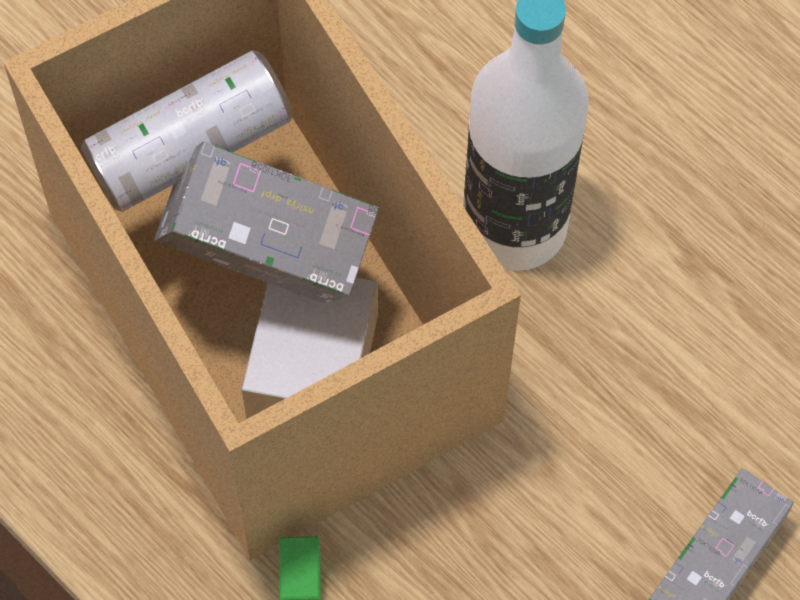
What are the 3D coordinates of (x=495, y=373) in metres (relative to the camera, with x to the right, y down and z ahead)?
(0.062, 0.048, 1.502)

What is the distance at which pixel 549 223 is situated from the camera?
1.587 metres

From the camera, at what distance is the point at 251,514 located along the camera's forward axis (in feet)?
4.857

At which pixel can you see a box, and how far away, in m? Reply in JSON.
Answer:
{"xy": [267, 224], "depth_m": 1.481}

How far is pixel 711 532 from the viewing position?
1.534m

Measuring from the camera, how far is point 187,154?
4.928 feet

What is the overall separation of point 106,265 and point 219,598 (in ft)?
0.791

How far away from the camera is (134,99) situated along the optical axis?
1.564 meters

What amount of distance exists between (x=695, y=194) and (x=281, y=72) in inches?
12.23

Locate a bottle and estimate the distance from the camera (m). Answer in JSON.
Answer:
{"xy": [526, 140], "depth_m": 1.470}

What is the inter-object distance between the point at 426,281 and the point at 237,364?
15.6 cm

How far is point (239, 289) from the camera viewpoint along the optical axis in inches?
64.44

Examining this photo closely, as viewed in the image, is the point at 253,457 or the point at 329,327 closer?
the point at 253,457

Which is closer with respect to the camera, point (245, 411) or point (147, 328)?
point (147, 328)

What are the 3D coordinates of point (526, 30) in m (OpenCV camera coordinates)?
(0.076, -0.161, 1.385)

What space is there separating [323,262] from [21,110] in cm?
22.0

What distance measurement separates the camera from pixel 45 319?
5.348 feet

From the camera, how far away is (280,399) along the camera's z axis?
1.544 meters

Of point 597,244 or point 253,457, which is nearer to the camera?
point 253,457
